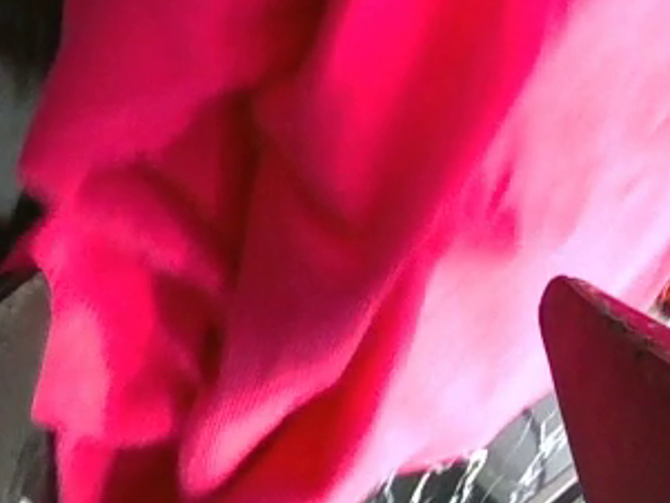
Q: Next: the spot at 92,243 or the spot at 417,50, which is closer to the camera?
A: The spot at 417,50.
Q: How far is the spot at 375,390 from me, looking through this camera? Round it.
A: 15 cm.
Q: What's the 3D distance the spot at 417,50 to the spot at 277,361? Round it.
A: 5 cm.
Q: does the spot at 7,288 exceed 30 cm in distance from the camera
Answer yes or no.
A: No.
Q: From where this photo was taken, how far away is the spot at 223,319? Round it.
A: 15 cm.
